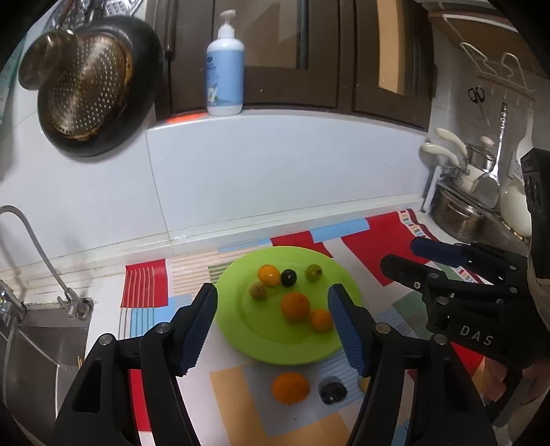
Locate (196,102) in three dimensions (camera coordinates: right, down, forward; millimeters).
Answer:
(-131, -225, 296)

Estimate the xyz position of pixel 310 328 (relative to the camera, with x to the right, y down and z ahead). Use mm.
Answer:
(52, 130, 264)

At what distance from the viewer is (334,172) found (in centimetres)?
39.8

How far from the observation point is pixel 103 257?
31.0cm

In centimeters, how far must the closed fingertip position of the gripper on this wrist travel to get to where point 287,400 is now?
14.8

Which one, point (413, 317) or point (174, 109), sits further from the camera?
point (174, 109)

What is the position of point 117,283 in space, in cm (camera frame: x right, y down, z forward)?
(-29.5, 9.8, 31.5)

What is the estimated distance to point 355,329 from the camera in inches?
2.99

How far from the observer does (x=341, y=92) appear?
364mm

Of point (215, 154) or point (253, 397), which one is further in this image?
point (215, 154)

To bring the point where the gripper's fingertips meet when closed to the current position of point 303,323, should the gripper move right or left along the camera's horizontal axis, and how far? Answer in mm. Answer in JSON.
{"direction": "right", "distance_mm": 42}

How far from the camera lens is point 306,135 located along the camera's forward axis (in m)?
0.34

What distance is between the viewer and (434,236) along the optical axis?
1.495 ft

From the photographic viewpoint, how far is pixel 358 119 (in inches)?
14.45

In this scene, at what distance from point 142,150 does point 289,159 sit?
24.4 cm

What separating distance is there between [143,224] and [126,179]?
0.09 meters

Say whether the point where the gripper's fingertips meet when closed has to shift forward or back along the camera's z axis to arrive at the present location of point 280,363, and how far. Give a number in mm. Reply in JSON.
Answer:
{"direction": "forward", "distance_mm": 82}

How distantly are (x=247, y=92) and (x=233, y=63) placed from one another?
0.281ft

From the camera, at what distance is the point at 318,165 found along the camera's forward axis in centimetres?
37.8

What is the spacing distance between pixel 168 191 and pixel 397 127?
20.60 inches

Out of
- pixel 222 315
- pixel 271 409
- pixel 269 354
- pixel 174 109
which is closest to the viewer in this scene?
pixel 271 409

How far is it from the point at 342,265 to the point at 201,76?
42.5cm

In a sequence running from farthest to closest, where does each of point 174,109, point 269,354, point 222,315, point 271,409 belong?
point 174,109
point 222,315
point 269,354
point 271,409

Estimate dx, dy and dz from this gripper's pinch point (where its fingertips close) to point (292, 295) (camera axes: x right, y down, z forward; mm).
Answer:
(26, 49, 143)

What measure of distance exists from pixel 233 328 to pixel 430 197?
0.64 m

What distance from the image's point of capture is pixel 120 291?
0.985 feet

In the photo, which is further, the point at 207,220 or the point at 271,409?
the point at 207,220
